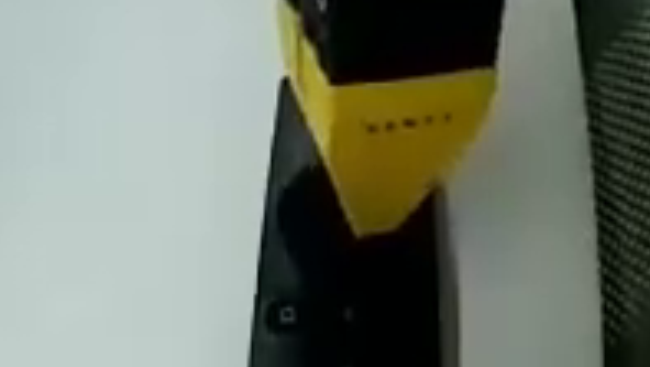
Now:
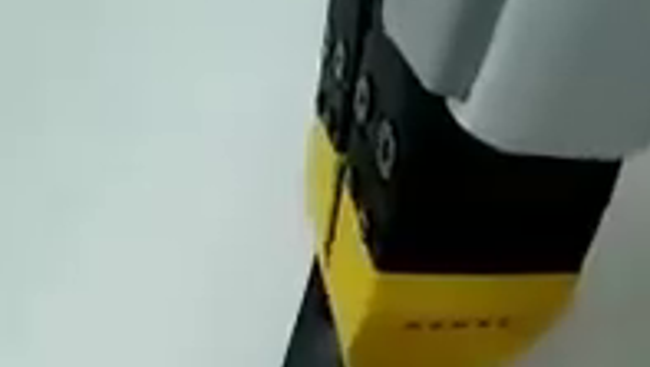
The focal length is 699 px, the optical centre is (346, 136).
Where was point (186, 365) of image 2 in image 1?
[128, 337]
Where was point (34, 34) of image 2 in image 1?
out of view
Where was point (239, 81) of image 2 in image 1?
[148, 56]
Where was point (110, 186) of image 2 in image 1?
[36, 176]
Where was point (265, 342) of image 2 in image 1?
[199, 305]
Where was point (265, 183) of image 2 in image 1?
[183, 152]
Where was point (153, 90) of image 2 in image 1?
[67, 77]
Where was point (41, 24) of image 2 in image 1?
out of view
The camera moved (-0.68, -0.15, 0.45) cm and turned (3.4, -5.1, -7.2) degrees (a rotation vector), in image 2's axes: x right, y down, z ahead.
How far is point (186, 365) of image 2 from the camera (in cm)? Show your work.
In image 1: (128, 337)
Lens distortion: too large to triangulate
Depth ≈ 14.1 cm
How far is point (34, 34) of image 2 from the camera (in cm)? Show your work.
In image 1: out of view, so can't triangulate
Depth ≈ 21.4 cm
